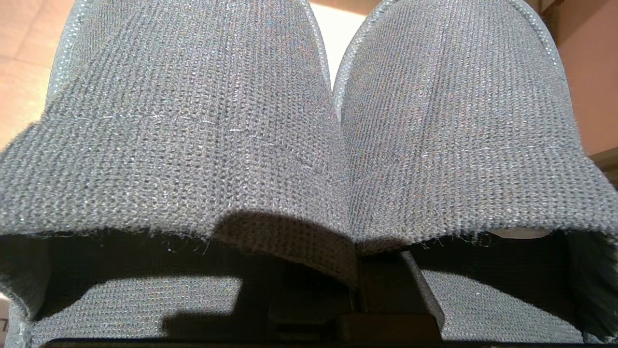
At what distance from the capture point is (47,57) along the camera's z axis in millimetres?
665
